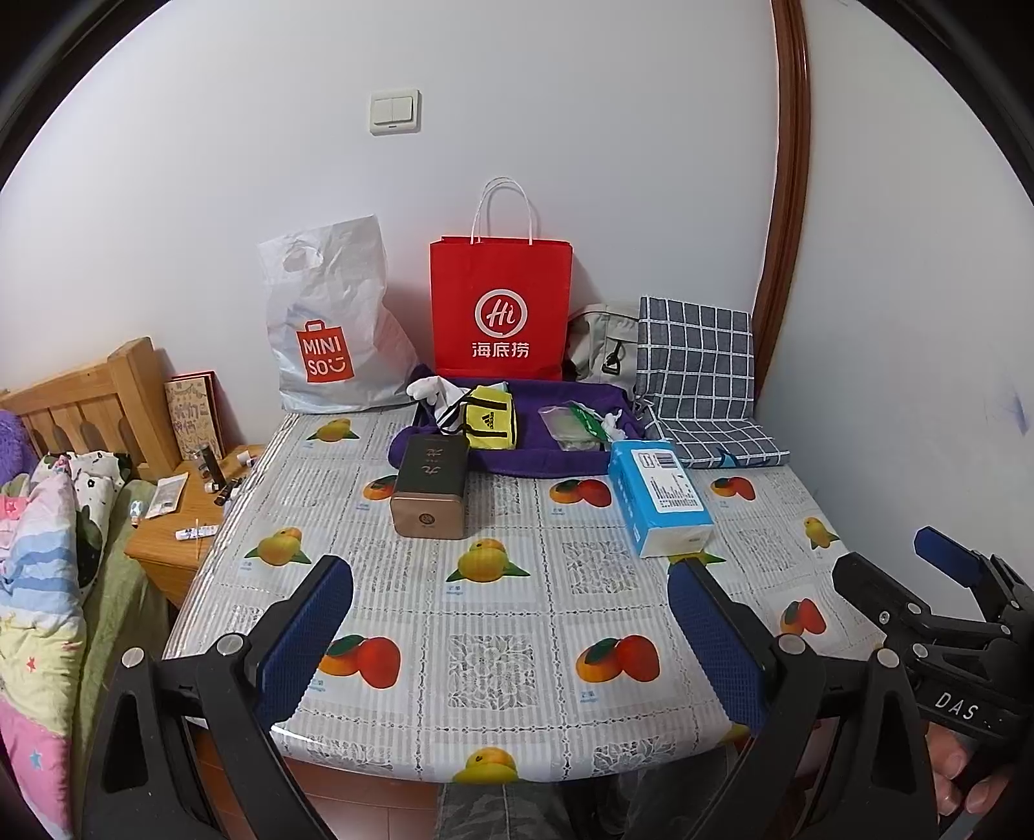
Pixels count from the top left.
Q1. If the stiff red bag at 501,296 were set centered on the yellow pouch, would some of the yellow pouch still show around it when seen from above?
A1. no

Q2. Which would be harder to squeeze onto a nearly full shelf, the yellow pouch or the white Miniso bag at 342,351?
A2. the white Miniso bag

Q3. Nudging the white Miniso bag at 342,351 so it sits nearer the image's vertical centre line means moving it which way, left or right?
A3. right

